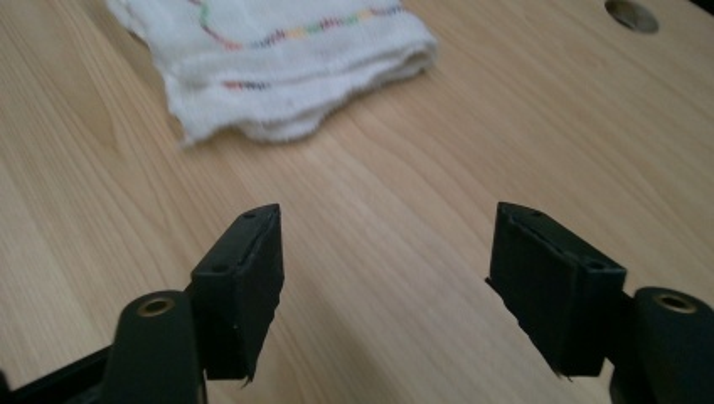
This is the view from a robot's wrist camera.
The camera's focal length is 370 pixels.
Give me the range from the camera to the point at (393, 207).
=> It's 18.0 centimeters away.
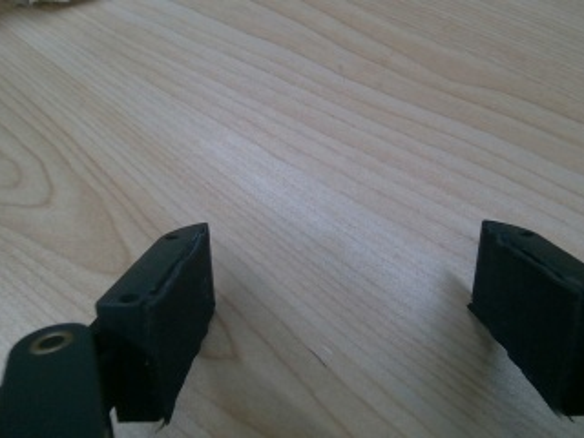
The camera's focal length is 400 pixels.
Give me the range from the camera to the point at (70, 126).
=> It's 14.1 centimeters away.
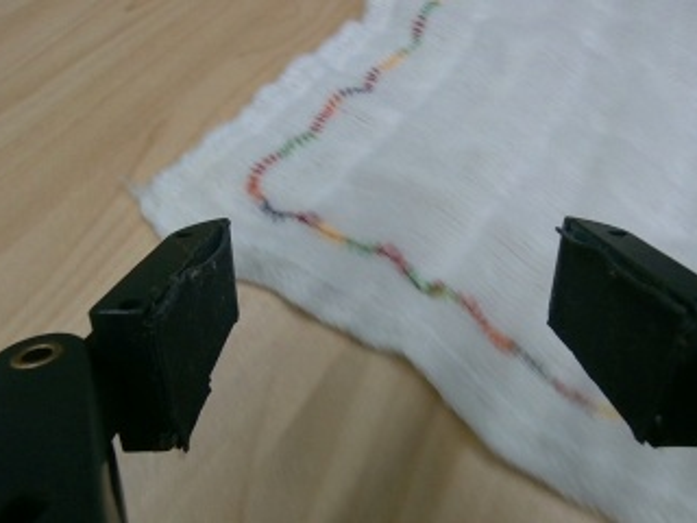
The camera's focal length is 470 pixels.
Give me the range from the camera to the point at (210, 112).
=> It's 18.5 centimeters away.
